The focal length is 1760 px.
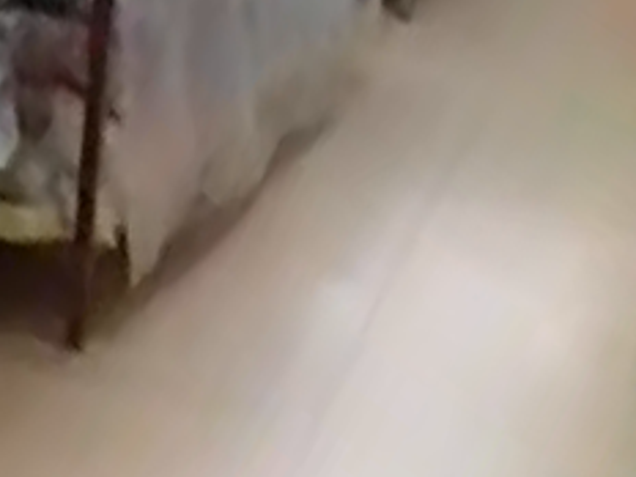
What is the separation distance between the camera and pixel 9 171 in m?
2.951

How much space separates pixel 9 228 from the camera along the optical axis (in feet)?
9.632

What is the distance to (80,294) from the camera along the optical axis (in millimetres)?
2845

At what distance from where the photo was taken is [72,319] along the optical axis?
9.330 ft

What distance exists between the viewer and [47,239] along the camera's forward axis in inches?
113.53
